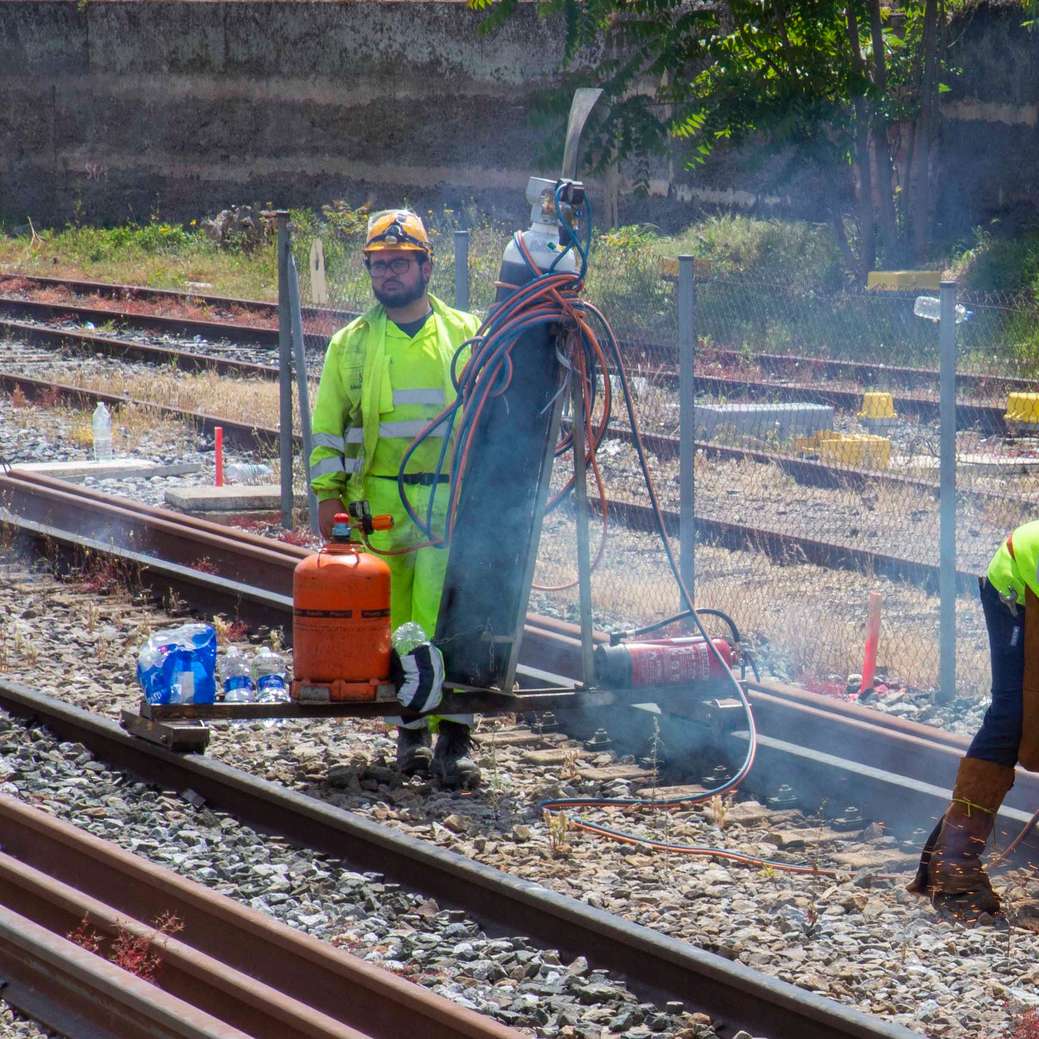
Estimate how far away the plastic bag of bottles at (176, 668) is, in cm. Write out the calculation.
Edges: (183, 624), (183, 704)
Actual size ~ 29.9 cm
Size in the image = 704 - 624 = 80 px
Focal length ~ 3380 px
Distance = focal length * actual size / size in the image = 3380 * 29.9 / 80 = 1263.3 cm
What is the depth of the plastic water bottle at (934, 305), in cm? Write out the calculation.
Edges: (914, 301), (971, 318)
Actual size ~ 29.3 cm
Size in the image = sqrt((971 - 914)**2 + (318 - 301)**2) = 59 px
Distance = focal length * actual size / size in the image = 3380 * 29.3 / 59 = 1678.5 cm
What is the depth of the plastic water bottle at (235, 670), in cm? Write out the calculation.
Edges: (231, 646), (237, 702)
Actual size ~ 21.7 cm
Size in the image = sqrt((237 - 231)**2 + (702 - 646)**2) = 56 px
Distance = focal length * actual size / size in the image = 3380 * 21.7 / 56 = 1309.8 cm
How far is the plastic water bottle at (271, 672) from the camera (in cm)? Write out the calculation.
Edges: (268, 648), (273, 702)
Actual size ~ 21.3 cm
Size in the image = sqrt((273 - 268)**2 + (702 - 648)**2) = 54 px
Distance = focal length * actual size / size in the image = 3380 * 21.3 / 54 = 1333.2 cm
